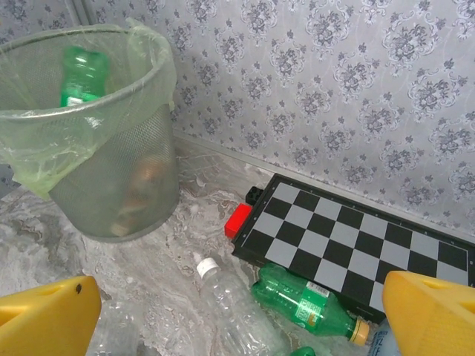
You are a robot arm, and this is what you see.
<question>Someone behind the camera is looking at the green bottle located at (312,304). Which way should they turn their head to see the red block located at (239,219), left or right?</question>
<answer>Left.</answer>
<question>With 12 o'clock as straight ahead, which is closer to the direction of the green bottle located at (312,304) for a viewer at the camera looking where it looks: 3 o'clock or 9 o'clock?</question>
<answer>3 o'clock.</answer>
